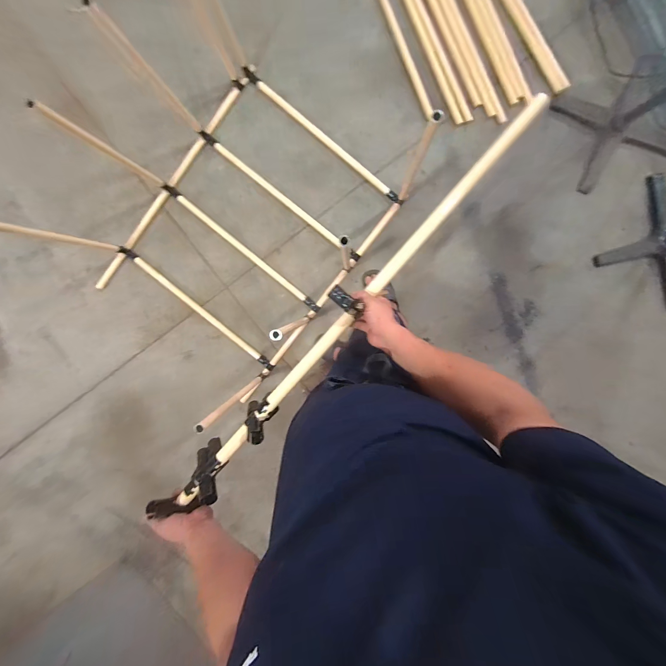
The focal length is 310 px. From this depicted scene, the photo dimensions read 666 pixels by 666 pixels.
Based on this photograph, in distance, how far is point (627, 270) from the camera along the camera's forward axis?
1.316 m

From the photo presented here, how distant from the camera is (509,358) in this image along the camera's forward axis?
4.545ft

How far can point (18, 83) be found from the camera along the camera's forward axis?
4.703ft

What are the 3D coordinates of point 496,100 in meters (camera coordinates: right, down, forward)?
(0.675, -0.961, 1.279)

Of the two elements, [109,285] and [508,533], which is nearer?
[508,533]

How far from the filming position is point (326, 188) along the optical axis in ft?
4.355

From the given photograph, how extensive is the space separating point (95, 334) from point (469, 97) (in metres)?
1.992

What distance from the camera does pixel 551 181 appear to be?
1.290m

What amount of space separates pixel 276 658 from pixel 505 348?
1.423m

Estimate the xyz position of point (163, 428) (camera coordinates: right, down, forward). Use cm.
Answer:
(-88.3, 49.8, 160.8)

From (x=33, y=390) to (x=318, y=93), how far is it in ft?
6.492

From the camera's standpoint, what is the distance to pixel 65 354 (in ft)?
4.780

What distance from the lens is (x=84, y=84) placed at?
1.483 meters

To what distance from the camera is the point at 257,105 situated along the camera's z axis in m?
1.313

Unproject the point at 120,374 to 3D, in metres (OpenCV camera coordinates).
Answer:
(-1.047, 0.207, 1.526)

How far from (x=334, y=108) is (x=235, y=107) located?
1.379 ft

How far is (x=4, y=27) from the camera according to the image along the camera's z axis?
1.447 m

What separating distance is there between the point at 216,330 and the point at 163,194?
0.630 m

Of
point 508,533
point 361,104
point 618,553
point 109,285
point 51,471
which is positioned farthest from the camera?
point 51,471

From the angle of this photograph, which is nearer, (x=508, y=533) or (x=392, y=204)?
(x=508, y=533)

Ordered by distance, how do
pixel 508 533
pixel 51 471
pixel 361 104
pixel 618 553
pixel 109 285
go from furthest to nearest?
pixel 51 471
pixel 109 285
pixel 361 104
pixel 508 533
pixel 618 553

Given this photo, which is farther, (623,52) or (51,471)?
(51,471)

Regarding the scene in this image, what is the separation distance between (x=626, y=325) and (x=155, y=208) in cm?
218.7
